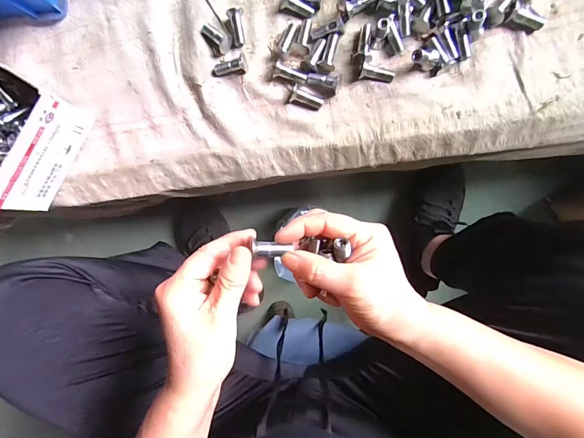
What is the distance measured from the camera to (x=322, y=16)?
37.5cm

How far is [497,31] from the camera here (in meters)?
0.358

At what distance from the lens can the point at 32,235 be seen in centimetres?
75.4

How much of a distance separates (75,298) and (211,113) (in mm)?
247

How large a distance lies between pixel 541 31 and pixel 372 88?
17.1cm

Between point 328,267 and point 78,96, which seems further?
point 78,96

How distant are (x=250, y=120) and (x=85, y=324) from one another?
0.282m

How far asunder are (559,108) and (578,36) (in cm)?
7.0

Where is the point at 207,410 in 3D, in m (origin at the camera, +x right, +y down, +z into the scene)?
(-0.061, 0.138, 0.244)

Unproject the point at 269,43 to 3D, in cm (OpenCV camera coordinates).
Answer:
(-2.6, -19.1, 37.5)

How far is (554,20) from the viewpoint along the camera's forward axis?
0.357 metres

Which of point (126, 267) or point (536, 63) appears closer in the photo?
point (536, 63)

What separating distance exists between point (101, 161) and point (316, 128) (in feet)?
0.832

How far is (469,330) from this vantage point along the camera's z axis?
254 millimetres

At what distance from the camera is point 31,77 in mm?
400

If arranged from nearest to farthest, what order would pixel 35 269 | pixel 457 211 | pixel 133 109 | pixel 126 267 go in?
pixel 35 269
pixel 133 109
pixel 126 267
pixel 457 211

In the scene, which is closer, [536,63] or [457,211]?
[536,63]

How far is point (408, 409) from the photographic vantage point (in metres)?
0.382

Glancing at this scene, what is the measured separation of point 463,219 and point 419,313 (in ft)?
1.630

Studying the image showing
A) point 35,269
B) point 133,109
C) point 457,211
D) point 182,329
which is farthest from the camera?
point 457,211

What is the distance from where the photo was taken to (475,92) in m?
0.360

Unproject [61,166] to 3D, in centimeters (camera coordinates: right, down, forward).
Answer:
(-26.4, -6.0, 37.8)

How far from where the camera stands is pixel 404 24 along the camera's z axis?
1.157 feet
